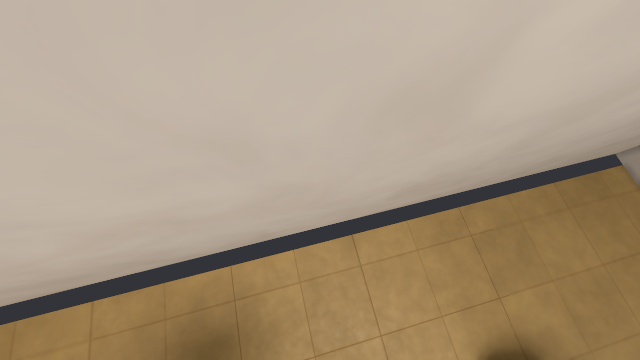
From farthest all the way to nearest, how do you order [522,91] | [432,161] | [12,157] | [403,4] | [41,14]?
[432,161] → [522,91] → [12,157] → [403,4] → [41,14]

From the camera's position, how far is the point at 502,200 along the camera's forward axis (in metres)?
1.64

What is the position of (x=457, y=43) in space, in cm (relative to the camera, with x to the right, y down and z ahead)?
(15.3, -15.2, 25.1)

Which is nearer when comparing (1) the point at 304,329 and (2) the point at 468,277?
(1) the point at 304,329

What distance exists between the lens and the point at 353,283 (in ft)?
4.66

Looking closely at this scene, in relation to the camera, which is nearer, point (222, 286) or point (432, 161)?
point (432, 161)

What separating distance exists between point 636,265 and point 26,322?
3.82 metres

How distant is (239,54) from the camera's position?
7.82 inches

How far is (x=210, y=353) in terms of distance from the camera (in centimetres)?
127.0

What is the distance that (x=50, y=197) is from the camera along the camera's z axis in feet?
1.12

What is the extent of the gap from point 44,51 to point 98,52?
0.101 ft

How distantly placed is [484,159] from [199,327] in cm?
167.1

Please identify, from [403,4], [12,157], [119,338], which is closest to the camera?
[403,4]

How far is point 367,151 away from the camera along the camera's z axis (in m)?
0.48

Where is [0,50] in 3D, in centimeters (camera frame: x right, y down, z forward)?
(-21.6, -8.8, 15.3)

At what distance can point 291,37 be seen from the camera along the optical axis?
0.642 feet

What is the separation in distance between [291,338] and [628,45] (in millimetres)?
1611

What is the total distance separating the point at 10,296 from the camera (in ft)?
3.49

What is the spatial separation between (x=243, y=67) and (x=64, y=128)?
0.633 ft

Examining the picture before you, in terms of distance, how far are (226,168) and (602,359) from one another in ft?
7.65

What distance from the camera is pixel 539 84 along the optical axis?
1.278 ft

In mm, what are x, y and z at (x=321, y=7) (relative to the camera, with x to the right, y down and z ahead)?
(1, -136, 178)

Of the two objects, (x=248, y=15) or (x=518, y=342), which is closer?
(x=248, y=15)
